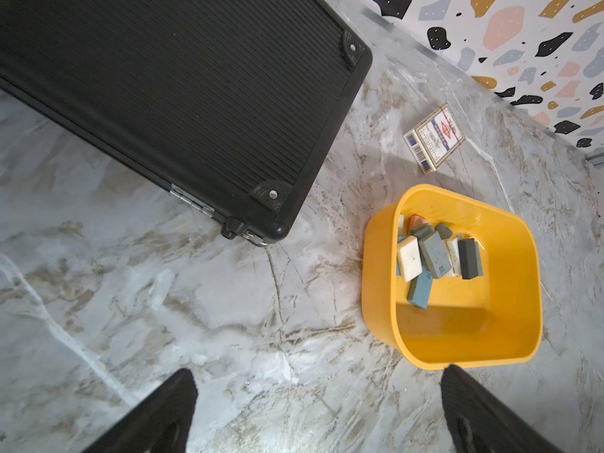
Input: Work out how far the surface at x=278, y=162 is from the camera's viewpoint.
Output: 19.5 centimetres.
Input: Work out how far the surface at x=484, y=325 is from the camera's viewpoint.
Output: 33.2 centimetres.
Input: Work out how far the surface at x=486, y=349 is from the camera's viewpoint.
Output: 29.1 centimetres.
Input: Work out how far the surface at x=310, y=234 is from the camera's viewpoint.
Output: 26.2 centimetres.
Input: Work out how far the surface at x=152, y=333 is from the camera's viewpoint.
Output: 20.1 centimetres.
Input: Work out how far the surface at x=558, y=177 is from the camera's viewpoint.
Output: 49.0 centimetres.
